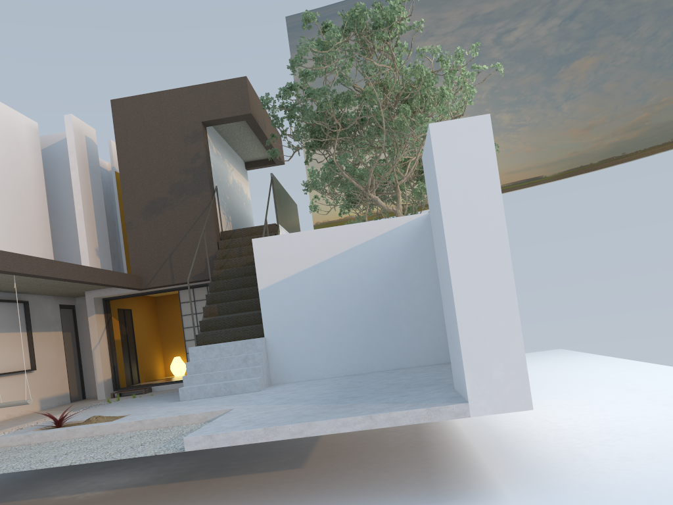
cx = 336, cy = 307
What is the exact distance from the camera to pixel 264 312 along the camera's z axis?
8.82 meters

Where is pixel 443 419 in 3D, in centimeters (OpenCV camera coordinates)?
(85, 88, 458)

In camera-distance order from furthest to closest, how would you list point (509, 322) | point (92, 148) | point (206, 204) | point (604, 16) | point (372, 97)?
point (604, 16), point (92, 148), point (206, 204), point (372, 97), point (509, 322)

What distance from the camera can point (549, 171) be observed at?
20.1 m

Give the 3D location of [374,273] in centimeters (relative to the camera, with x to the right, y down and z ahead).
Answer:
(58, -51, 868)

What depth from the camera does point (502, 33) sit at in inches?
819

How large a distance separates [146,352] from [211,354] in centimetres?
569

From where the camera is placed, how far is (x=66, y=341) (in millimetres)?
12000

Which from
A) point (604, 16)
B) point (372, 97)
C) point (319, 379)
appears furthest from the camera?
point (604, 16)

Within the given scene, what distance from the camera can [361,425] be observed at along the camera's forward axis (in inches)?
183

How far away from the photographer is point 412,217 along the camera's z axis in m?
8.65

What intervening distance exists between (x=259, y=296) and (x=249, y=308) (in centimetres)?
79

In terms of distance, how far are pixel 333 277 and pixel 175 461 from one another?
342 cm

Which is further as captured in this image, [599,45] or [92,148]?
[599,45]

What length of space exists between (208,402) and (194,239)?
464cm

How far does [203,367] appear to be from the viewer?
851 cm

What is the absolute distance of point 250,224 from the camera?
14356mm

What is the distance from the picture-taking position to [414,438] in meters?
7.18

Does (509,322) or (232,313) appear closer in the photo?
(509,322)

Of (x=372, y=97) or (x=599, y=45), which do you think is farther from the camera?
(x=599, y=45)

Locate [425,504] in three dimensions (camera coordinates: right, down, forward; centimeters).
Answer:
(70, 156, 459)

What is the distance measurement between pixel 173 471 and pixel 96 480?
39.1 inches

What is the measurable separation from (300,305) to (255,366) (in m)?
1.15
